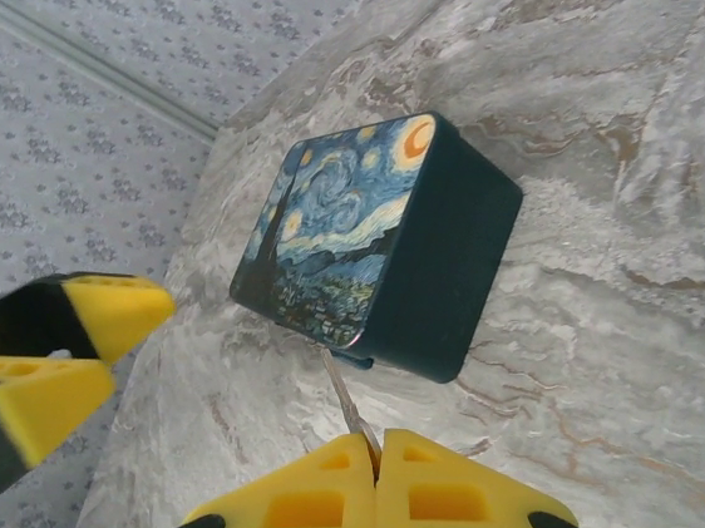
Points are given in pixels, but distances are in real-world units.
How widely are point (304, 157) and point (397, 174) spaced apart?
118mm

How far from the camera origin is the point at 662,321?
0.635ft

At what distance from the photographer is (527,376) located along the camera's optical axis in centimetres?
23.2

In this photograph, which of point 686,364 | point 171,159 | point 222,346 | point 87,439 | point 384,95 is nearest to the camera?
point 686,364

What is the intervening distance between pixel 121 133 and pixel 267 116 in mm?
313

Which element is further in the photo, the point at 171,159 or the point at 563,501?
the point at 171,159

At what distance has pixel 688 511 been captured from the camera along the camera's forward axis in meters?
0.16

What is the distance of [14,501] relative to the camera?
26.53 inches

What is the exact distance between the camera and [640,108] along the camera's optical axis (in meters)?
0.24

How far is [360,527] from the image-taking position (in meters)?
0.06

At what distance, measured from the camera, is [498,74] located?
1.116ft

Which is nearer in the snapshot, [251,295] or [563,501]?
[563,501]

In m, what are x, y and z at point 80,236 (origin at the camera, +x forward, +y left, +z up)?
(0.791, 0.432, 0.044)

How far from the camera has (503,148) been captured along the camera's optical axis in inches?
12.11

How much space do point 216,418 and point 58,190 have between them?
52.9 cm

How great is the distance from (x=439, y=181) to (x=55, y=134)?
77.8cm

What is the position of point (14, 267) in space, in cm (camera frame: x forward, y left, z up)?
(72.8, 49.5, -0.6)
